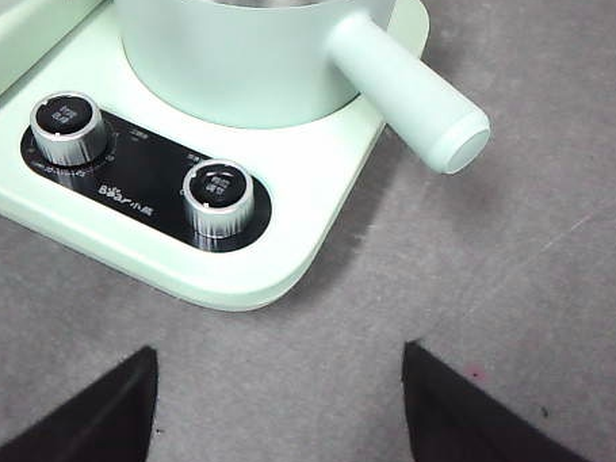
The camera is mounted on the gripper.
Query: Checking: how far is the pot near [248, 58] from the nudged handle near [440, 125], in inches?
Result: 3.7
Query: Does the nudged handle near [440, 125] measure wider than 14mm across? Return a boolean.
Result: True
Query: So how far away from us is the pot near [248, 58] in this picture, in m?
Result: 0.286
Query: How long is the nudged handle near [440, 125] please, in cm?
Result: 8.6
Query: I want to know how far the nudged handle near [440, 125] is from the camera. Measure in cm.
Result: 25.1
